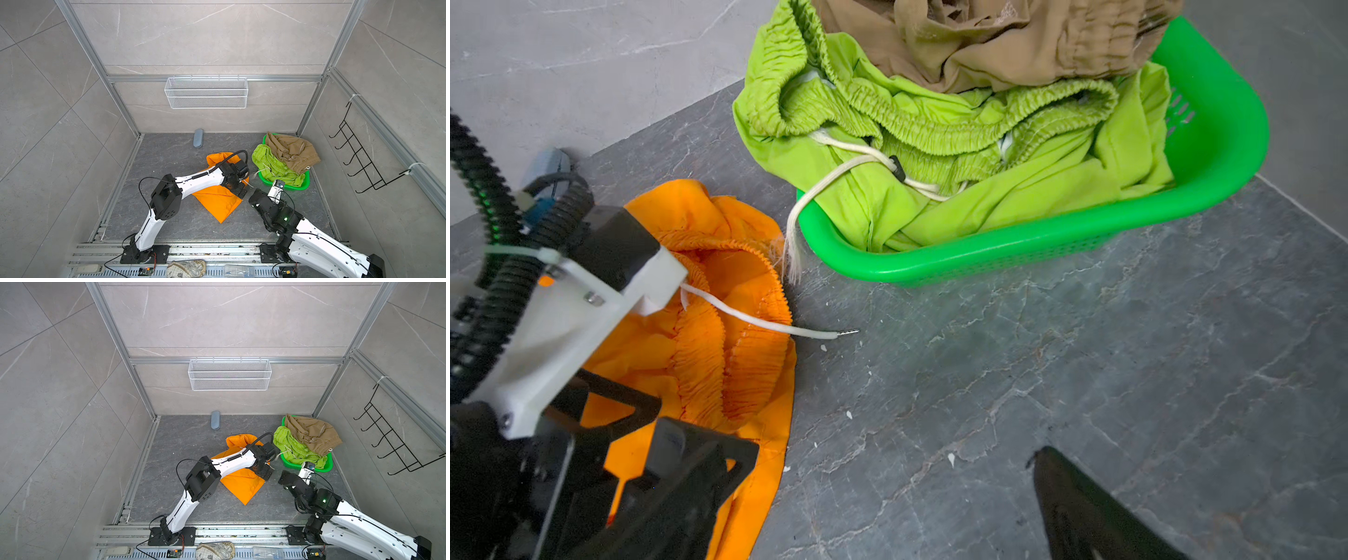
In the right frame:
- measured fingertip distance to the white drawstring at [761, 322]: 0.19 metres
